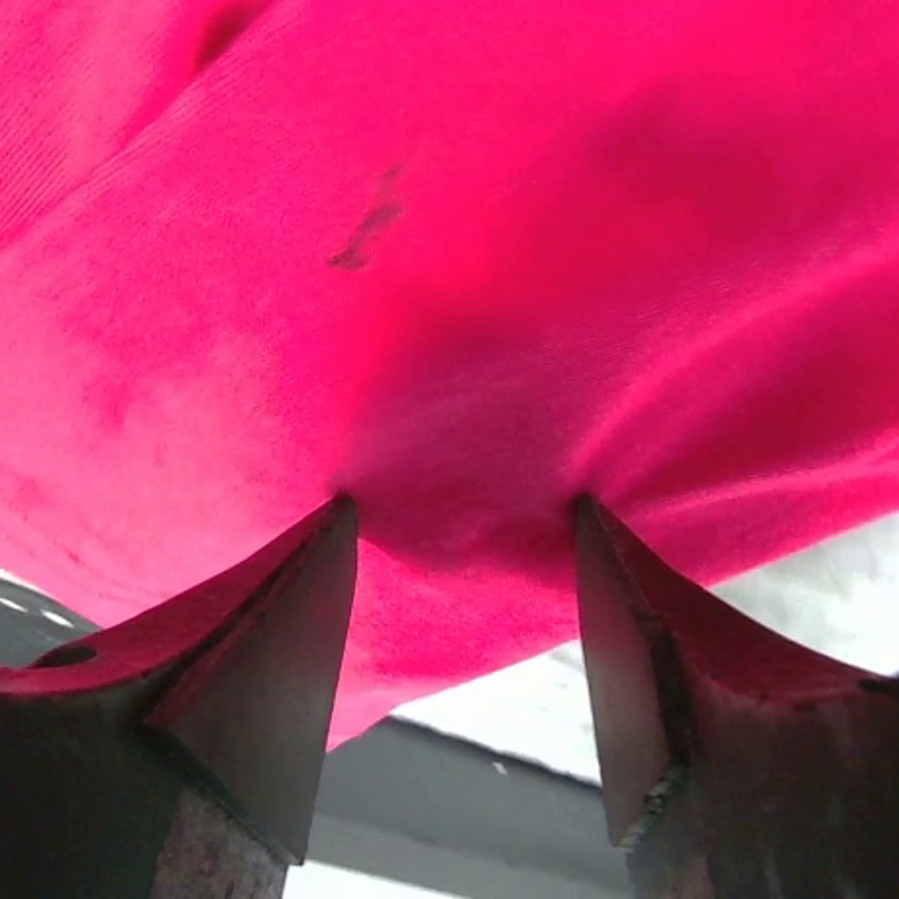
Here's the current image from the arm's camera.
Prompt: camera to the red cloth at (713, 242) distance pls
[centimetres]
Response: 10.9 cm.

Prompt: do i go right to grab the red cloth at (713, 242)? Answer yes or no.
Response: Yes.

